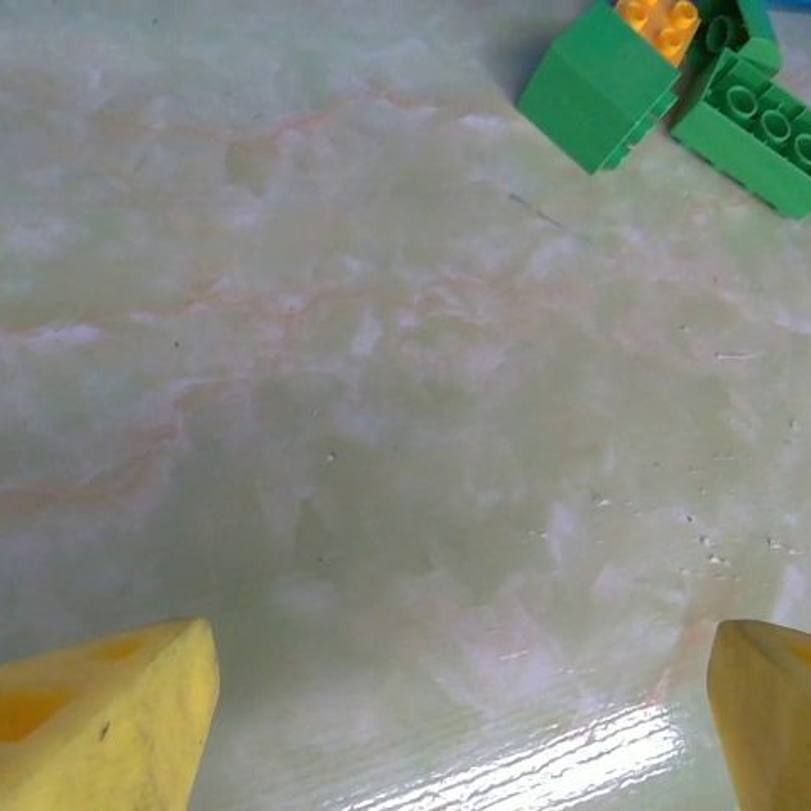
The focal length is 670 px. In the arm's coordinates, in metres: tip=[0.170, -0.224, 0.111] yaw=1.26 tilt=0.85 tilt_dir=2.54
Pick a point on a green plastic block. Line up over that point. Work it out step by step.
Green plastic block: at (737, 119)
Going straight down, the gripper lands at: (352, 607)
Error right in the picture ≈ 0.128 m
Error up in the picture ≈ 0.177 m
Picture right, in the arm's axes = (cos(yaw), sin(yaw)) = (cos(1.26), sin(1.26)) = (0.306, 0.952)
Picture up, in the arm's axes = (-sin(yaw), cos(yaw)) = (-0.952, 0.306)
Move = error right · picture right + error up · picture up = 0.128 · (0.306, 0.952) + 0.177 · (-0.952, 0.306) = (-0.129, 0.176) m
Goal = tip + move = (0.170, -0.224) + (-0.129, 0.176) = (0.041, -0.048) m
Length of the move = √((-0.129)² + 0.176²) = 0.218 m
Lined up already (within 0.02 m)? 0.218 ≥ 0.02, so no
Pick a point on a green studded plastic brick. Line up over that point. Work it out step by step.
Green studded plastic brick: at (737, 26)
Going straight down, the gripper lands at: (352, 607)
Error right in the picture ≈ 0.129 m
Error up in the picture ≈ 0.216 m
Picture right, in the arm's axes = (cos(yaw), sin(yaw)) = (cos(1.26), sin(1.26)) = (0.306, 0.952)
Picture up, in the arm's axes = (-sin(yaw), cos(yaw)) = (-0.952, 0.306)
Move = error right · picture right + error up · picture up = 0.129 · (0.306, 0.952) + 0.216 · (-0.952, 0.306) = (-0.166, 0.189) m
Goal = tip + move = (0.170, -0.224) + (-0.166, 0.189) = (0.004, -0.035) m
Length of the move = √((-0.166)² + 0.189²) = 0.252 m
Lined up already (within 0.02 m)? 0.252 ≥ 0.02, so no
